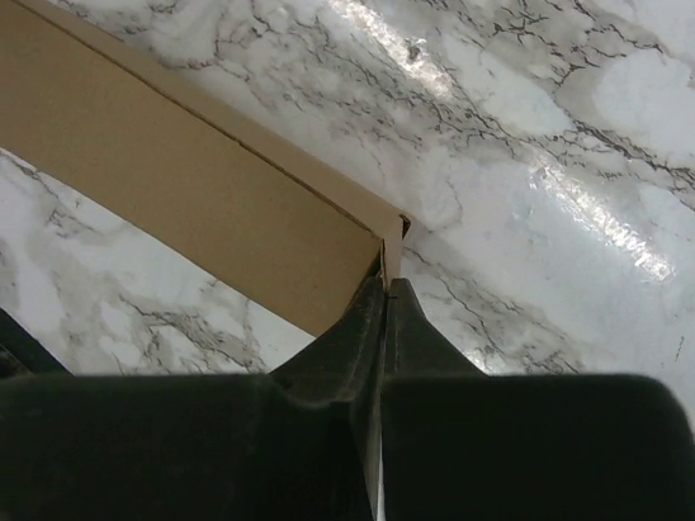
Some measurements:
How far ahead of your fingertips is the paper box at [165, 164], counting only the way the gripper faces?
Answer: Around 48 millimetres to go.
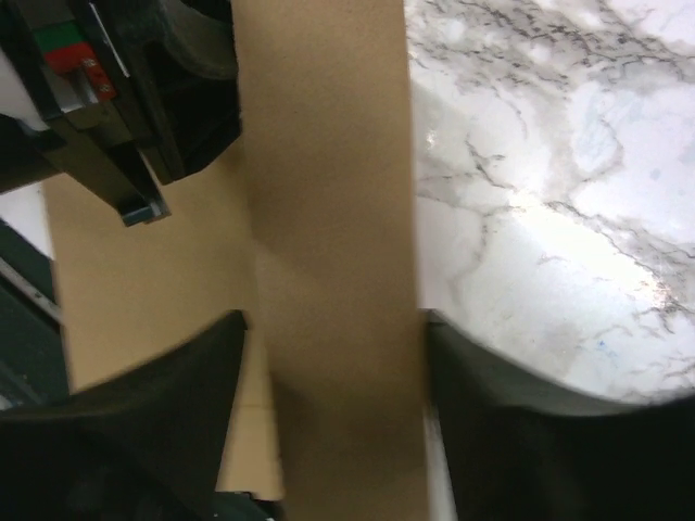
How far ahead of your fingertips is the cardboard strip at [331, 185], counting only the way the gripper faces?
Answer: Around 15 millimetres to go.
